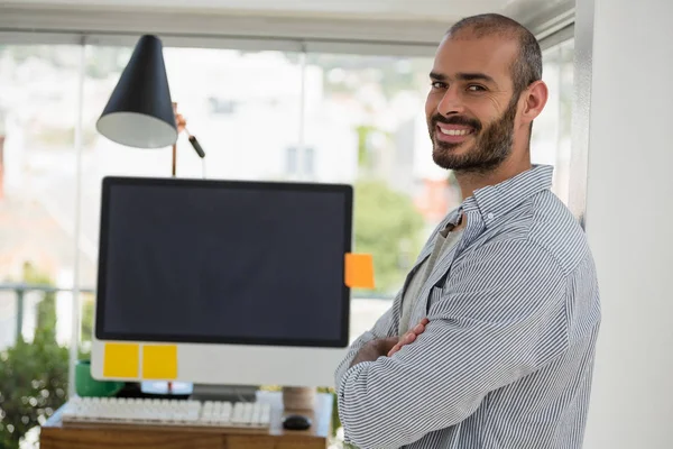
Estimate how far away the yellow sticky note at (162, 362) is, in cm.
236.5
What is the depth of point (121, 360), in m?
2.37
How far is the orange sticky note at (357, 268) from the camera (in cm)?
232.2
